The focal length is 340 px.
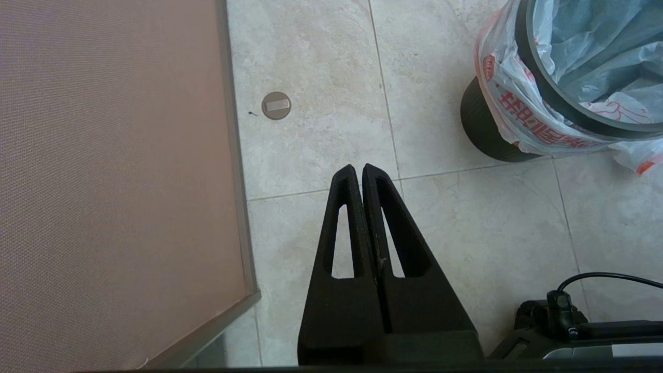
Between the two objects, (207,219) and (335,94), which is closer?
(207,219)

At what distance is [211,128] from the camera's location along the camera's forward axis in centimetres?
53.0

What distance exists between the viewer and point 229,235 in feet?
1.781

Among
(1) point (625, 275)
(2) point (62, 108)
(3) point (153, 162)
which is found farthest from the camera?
(1) point (625, 275)

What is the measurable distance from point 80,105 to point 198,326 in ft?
0.868

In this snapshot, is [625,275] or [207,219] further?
[625,275]

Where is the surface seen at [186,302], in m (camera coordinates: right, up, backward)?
(-0.160, -0.123, -0.369)

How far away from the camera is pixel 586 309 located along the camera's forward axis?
2.034 ft

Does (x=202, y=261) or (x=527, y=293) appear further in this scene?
(x=527, y=293)

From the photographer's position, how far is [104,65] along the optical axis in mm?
282

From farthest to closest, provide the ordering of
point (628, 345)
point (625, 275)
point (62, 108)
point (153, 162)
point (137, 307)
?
point (625, 275), point (628, 345), point (153, 162), point (137, 307), point (62, 108)

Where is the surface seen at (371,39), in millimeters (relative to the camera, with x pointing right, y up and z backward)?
(81, 314, -706)

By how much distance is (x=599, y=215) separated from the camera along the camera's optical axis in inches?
25.08

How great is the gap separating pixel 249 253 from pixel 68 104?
1.415ft

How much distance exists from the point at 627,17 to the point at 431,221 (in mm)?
408

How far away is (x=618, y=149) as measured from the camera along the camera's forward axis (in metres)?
0.594

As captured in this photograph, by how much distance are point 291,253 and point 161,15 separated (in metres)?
0.424

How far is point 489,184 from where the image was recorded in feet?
2.133

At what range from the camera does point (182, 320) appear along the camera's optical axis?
0.357m

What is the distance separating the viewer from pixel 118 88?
29.5cm

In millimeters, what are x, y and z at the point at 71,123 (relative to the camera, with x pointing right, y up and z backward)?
(-186, 47, -240)

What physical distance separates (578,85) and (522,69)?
18.0 cm

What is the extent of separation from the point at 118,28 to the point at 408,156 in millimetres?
502
